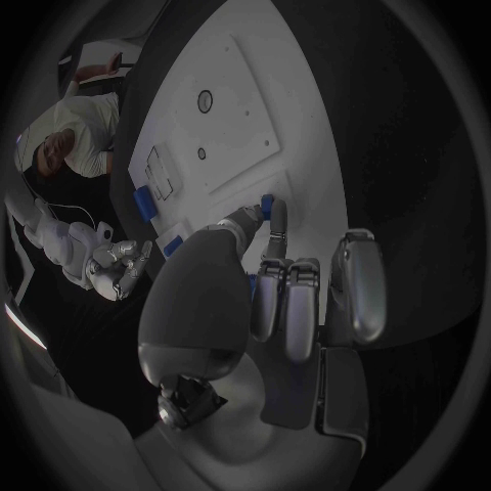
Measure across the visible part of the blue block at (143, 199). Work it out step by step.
True span ≈ 5.8 cm
Opposite edges: (139, 188), (151, 218)
Span in pixels = √((151 - 139)² + (218 - 188)²) = 32 px
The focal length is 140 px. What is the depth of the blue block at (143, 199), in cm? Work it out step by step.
Depth = focal length · true span / span in pixels = 140 · 5.8 / 32 = 25.4 cm
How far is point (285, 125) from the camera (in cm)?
11.1
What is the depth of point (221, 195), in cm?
17.8
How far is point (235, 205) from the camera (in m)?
0.166
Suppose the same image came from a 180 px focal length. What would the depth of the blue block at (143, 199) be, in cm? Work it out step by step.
Depth = focal length · true span / span in pixels = 180 · 5.8 / 32 = 32.6 cm
